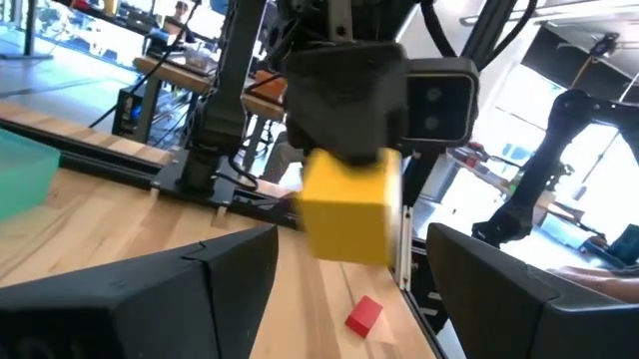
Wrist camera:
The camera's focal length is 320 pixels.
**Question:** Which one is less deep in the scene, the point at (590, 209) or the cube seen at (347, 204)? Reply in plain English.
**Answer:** Comparing the point at (590, 209) and the cube seen at (347, 204), the smaller distance from the camera belongs to the cube seen at (347, 204).

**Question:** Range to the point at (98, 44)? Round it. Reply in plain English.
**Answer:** The depth of the point at (98, 44) is 146 inches.

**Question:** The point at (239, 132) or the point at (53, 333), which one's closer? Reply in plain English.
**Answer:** Looking at the point at (53, 333) and the point at (239, 132), the camera sits closer to the point at (53, 333).

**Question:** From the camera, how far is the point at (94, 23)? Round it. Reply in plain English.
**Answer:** The estimated depth of the point at (94, 23) from the camera is 143 inches.

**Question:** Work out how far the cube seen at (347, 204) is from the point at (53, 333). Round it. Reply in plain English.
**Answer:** Between the cube seen at (347, 204) and the point at (53, 333), the distance is 3 inches.

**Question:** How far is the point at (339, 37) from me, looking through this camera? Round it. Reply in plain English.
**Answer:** Relative to the camera, the point at (339, 37) sits at a depth of 7 inches.

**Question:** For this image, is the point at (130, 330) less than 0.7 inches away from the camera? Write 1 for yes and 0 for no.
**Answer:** 0

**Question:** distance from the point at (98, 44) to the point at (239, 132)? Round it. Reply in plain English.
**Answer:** In the real scene, the point at (98, 44) and the point at (239, 132) are separated by 170 inches, point to point.

